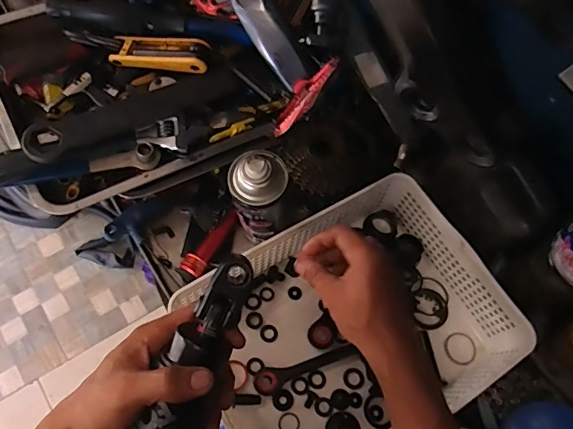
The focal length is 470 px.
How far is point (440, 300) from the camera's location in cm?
58.5

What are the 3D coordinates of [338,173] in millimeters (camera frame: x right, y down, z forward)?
(59, -47, 542)

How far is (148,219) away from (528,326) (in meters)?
0.47

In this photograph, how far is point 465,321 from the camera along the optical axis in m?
0.57

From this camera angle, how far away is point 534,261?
50.2 centimetres

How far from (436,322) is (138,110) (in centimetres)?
44.6

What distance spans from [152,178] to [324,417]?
1.123 feet

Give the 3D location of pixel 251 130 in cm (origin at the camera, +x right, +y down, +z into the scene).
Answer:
(-4.6, -10.8, 60.3)

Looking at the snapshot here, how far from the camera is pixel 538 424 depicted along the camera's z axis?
53.7 cm

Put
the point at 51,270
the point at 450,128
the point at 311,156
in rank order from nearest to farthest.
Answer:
the point at 450,128 → the point at 311,156 → the point at 51,270

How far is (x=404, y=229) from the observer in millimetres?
611

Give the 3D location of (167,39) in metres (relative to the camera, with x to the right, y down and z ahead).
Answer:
(-0.150, -0.219, 0.585)

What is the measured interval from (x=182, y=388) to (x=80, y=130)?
13.37 inches

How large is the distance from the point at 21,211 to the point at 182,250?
115.7 cm

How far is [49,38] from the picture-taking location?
1.998 ft

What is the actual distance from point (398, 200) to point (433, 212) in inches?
1.98

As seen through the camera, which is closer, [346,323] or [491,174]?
[346,323]

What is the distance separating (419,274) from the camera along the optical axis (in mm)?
595

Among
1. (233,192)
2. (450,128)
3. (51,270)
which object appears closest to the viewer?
(450,128)

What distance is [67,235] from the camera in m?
1.47

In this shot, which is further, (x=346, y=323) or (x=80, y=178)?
(x=80, y=178)

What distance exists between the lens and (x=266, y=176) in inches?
18.34

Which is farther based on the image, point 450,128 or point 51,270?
point 51,270
